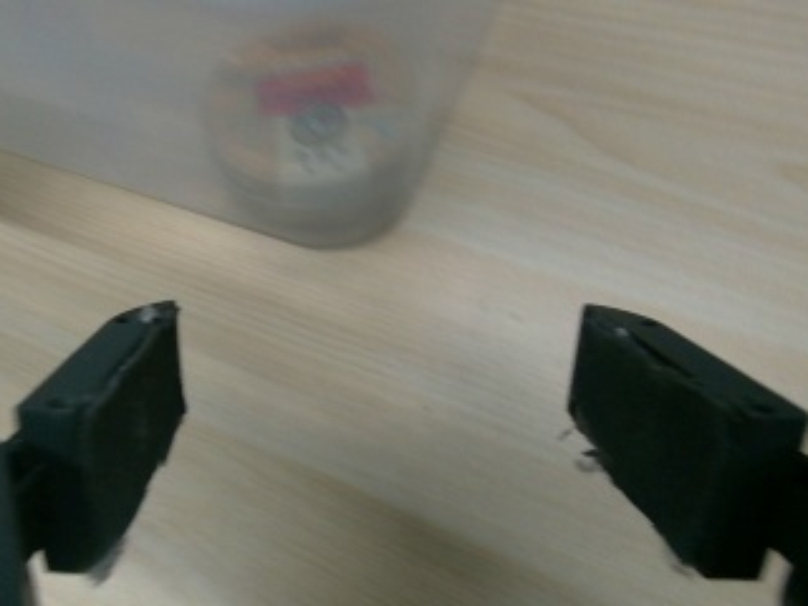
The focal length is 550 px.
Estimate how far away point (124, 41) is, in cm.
23.9
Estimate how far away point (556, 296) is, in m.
0.168
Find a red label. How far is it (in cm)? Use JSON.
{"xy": [334, 84], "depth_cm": 17.6}
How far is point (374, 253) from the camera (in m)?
0.180
